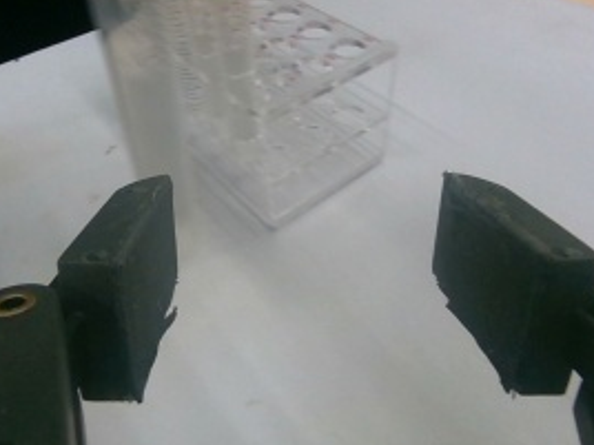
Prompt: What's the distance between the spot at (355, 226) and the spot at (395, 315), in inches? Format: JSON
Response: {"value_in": 2.1}

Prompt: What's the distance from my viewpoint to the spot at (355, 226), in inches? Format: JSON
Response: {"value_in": 9.7}

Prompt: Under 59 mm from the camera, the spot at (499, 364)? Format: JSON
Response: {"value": false}

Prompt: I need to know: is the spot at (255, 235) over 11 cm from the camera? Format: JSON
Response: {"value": true}

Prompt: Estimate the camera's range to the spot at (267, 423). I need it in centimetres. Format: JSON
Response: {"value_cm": 18.5}

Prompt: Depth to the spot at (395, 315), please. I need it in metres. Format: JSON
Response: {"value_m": 0.214}

